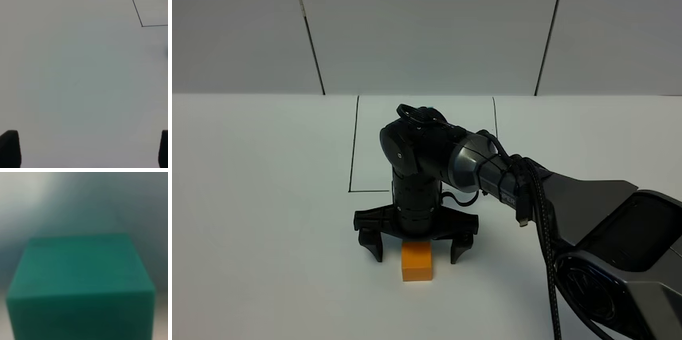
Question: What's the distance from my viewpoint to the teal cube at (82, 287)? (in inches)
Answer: Estimated at 3.3 inches.

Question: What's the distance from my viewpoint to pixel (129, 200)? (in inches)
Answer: Estimated at 4.2 inches.

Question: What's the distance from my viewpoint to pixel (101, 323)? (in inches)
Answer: Estimated at 3.3 inches.

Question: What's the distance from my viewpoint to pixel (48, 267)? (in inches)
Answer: Estimated at 3.7 inches.

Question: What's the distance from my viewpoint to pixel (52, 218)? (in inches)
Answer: Estimated at 4.3 inches.

